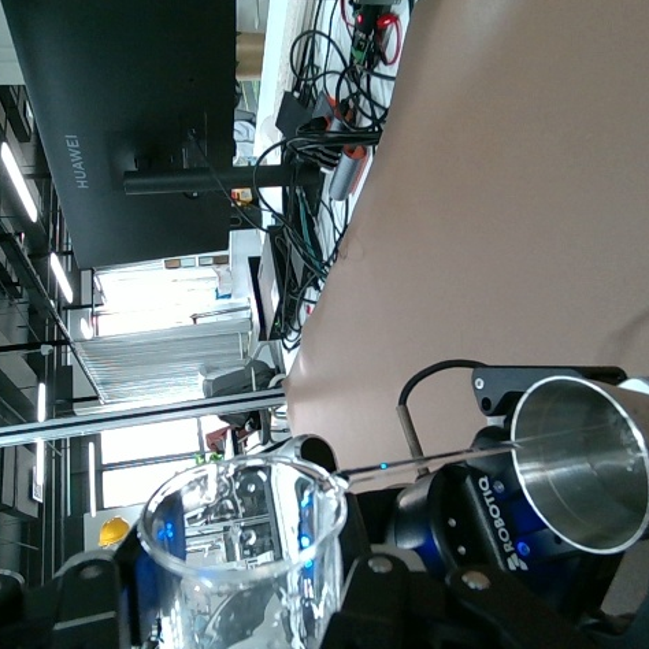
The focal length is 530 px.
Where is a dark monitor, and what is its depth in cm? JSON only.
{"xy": [129, 70], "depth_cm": 79.2}
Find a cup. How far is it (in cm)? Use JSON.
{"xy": [238, 533], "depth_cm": 14.9}
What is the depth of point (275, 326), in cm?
123.6
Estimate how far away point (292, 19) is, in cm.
94.9
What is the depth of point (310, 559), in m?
0.12
